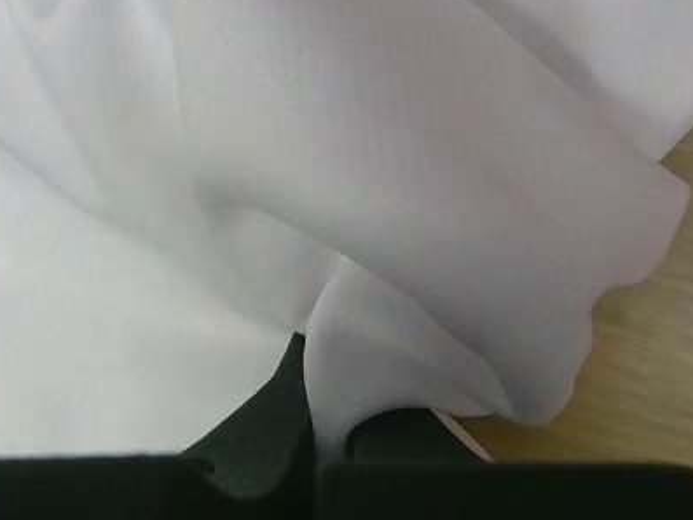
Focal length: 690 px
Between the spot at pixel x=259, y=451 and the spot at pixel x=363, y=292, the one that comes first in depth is the spot at pixel x=259, y=451.
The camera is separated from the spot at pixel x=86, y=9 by 5.3 inches.
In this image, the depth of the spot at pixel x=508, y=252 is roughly 4.3 inches.
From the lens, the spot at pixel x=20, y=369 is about 7.7 inches away.
